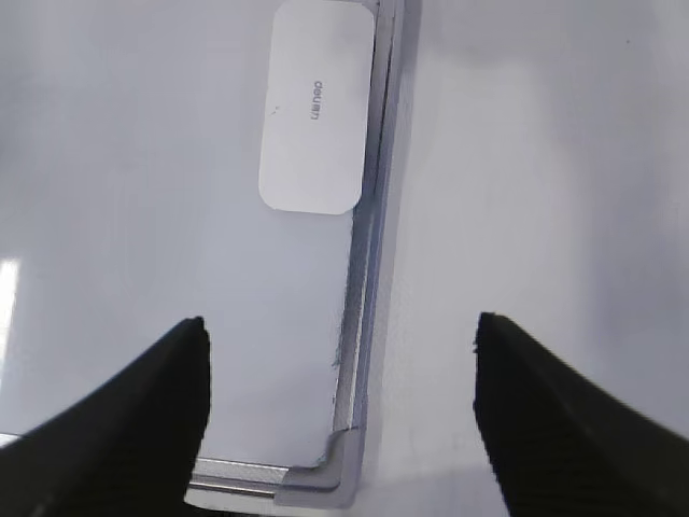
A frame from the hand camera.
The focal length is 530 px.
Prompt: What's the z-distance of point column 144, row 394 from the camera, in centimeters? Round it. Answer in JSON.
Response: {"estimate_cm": 8}

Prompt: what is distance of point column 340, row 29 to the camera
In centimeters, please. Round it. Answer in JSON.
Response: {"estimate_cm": 33}

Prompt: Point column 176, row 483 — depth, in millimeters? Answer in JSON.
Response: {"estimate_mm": 98}

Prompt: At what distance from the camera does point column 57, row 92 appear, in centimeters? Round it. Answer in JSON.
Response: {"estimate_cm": 35}

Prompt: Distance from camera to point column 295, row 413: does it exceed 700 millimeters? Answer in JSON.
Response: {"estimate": false}

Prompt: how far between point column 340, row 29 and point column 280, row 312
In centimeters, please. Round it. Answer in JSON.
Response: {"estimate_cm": 18}

